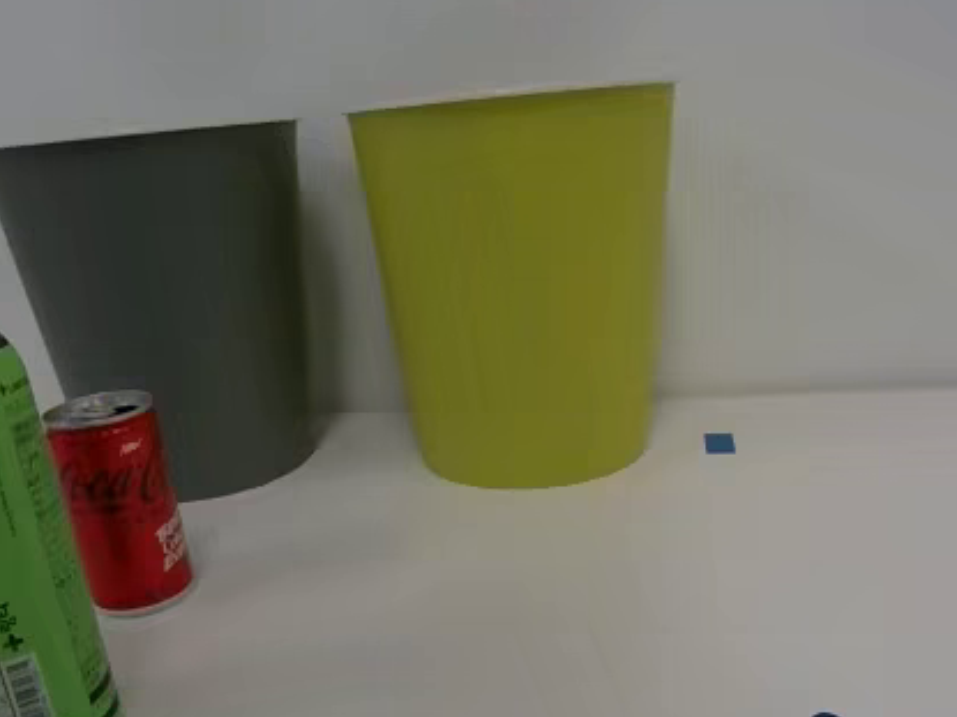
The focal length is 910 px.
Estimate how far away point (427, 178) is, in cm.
49.2
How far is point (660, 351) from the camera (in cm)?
70.6
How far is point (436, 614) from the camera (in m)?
0.44
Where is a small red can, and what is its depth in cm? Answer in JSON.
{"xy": [109, 464], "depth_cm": 42.6}
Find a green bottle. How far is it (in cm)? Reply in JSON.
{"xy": [14, 653], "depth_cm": 32.0}
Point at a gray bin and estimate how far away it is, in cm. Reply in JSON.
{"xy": [194, 273], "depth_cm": 53.8}
